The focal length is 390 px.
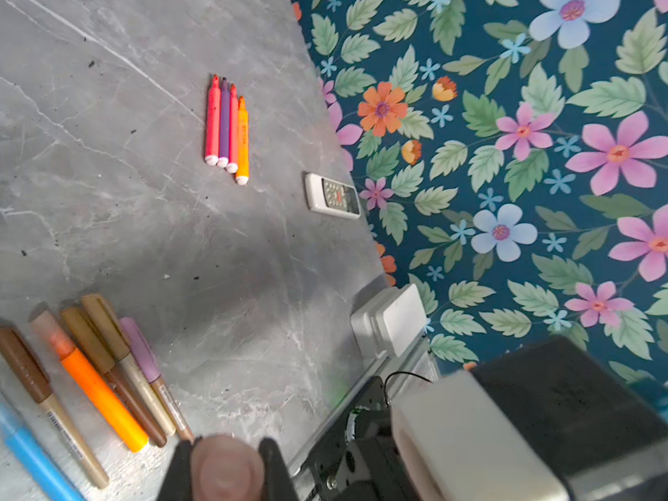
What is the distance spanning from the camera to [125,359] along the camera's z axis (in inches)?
11.38

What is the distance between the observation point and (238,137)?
0.469 metres

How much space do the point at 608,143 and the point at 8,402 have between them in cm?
75.7

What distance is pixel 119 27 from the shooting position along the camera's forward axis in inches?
14.35

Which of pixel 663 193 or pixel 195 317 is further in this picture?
pixel 663 193

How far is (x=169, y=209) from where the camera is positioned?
0.371m

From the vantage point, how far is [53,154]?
278 millimetres

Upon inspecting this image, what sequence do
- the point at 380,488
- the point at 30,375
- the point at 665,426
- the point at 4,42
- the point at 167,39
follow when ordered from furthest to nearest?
1. the point at 167,39
2. the point at 4,42
3. the point at 30,375
4. the point at 380,488
5. the point at 665,426

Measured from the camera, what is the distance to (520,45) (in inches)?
25.52

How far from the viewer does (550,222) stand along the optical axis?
69.9cm

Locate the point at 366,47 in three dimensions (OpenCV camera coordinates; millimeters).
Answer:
(51, -349, 738)

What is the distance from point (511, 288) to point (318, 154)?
39.2cm

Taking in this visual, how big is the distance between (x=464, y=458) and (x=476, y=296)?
723 mm

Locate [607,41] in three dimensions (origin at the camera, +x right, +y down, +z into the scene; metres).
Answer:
(0.343, -0.259, 0.610)

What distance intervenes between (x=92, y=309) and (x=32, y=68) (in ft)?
0.672

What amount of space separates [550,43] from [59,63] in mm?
644

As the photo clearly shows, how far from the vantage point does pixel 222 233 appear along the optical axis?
1.409 feet

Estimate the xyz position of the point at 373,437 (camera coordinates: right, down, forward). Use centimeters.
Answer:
(1.4, 7.3, 17.3)

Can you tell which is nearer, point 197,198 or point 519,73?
point 197,198

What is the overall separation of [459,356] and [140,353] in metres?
0.668

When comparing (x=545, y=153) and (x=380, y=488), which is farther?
(x=545, y=153)

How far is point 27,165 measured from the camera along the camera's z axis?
0.259 m

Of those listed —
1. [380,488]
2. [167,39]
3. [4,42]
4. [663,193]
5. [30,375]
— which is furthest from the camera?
[663,193]
